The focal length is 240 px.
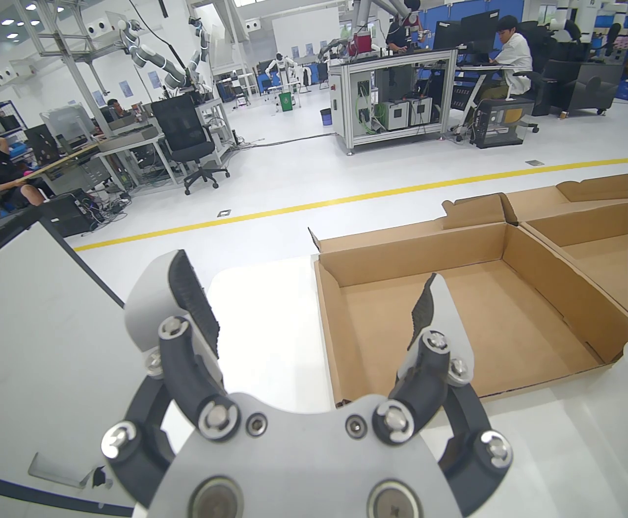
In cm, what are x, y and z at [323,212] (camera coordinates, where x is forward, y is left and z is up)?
(207.8, -15.0, 44.0)

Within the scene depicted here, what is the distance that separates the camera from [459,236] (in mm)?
372

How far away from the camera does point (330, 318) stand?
283 mm

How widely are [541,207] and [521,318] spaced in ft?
1.335

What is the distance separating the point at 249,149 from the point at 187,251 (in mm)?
2731

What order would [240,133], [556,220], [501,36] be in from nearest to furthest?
[556,220], [501,36], [240,133]

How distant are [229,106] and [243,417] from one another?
762.0 centimetres

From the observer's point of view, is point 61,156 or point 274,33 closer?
point 61,156

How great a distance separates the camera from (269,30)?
5.157 m

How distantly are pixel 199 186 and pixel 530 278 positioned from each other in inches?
136.32

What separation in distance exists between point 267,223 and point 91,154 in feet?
10.391

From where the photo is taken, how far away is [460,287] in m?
0.360

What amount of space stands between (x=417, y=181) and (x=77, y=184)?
424.6 centimetres

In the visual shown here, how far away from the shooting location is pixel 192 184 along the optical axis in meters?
3.309

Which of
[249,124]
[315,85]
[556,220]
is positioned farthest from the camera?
[315,85]

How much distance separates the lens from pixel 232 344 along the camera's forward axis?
14.40 inches

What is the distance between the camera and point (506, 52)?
8.021 feet

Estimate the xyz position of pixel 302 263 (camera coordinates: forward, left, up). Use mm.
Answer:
(488, 6, -1)

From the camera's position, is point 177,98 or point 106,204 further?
point 106,204

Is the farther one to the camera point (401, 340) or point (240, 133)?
point (240, 133)

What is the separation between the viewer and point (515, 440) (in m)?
0.207

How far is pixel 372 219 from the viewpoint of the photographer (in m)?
1.888

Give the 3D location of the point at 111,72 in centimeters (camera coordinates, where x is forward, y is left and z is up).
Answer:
(371.8, 338.8, 329.8)
